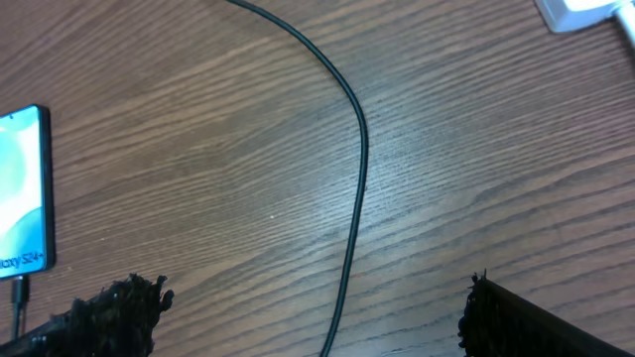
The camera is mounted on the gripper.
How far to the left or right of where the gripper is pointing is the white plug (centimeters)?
The TCP must translate sideways to align with the white plug, by 14.7 centimeters right.
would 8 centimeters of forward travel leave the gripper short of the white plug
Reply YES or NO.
YES
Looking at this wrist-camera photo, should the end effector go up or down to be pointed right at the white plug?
Pointing the TCP at the white plug means moving it in the image up.
